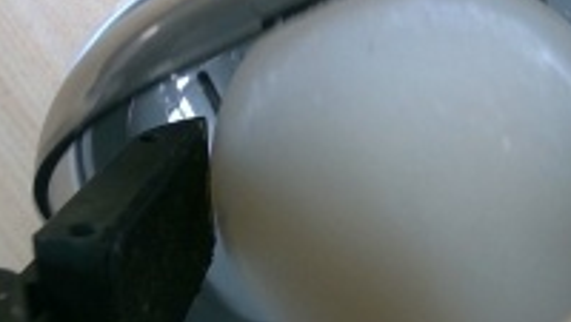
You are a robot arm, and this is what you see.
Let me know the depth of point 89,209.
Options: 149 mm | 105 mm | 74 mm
74 mm
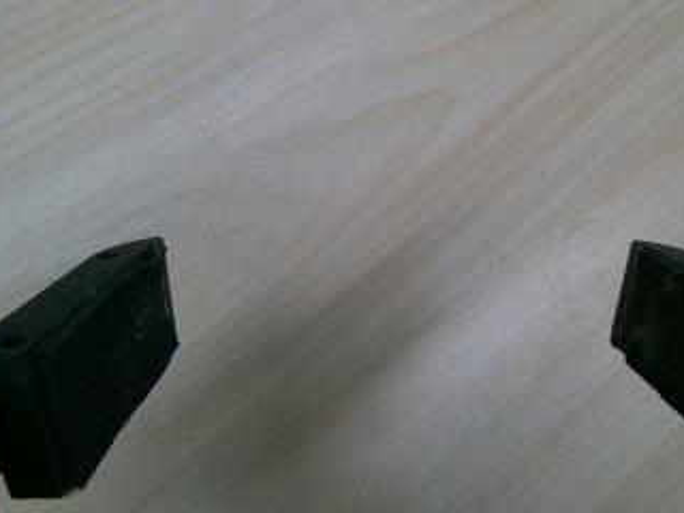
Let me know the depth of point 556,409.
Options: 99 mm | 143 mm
143 mm
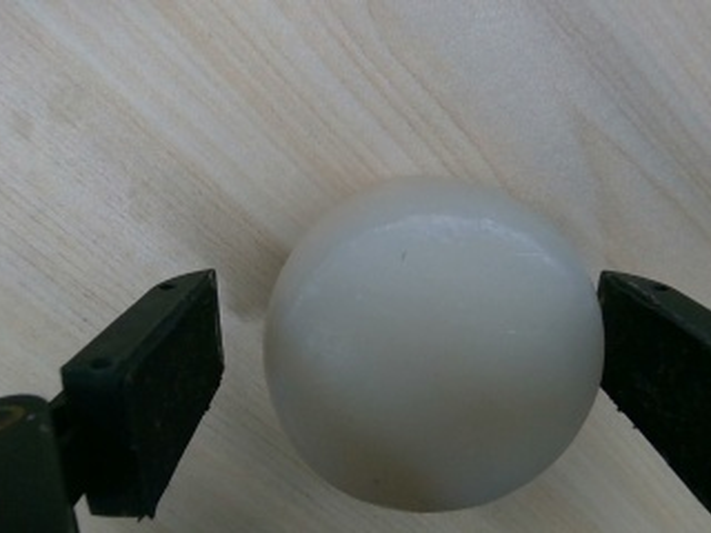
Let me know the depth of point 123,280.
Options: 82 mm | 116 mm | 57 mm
116 mm
